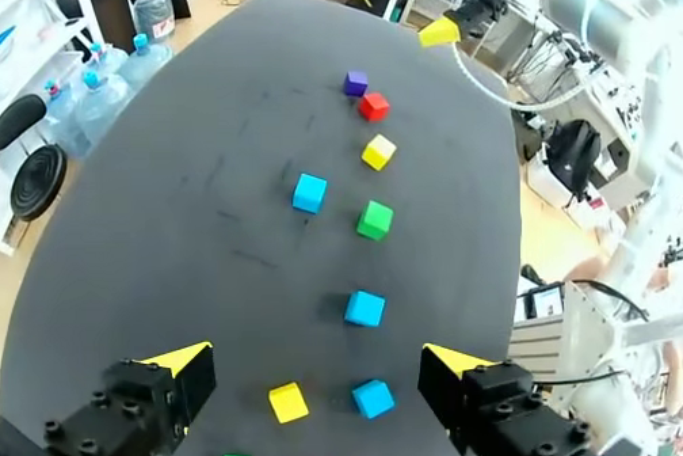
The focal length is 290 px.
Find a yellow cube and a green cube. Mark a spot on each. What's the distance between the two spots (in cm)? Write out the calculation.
Yellow cube: pixel (286, 399), depth ≈ 24.1 cm
Green cube: pixel (374, 224), depth ≈ 31.3 cm
Difference in the image plane ≈ 19.3 cm
Depth difference = 31.3 − 24.1 = 7.2 cm
Straight-line distance = √(difference in the image plane² + depth difference²) = √(19.3² + 7.2²) = 20.6 cm
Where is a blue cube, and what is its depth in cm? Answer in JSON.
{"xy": [374, 399], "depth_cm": 25.2}
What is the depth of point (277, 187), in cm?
34.2
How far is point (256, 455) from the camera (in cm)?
23.9
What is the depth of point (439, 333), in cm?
31.5
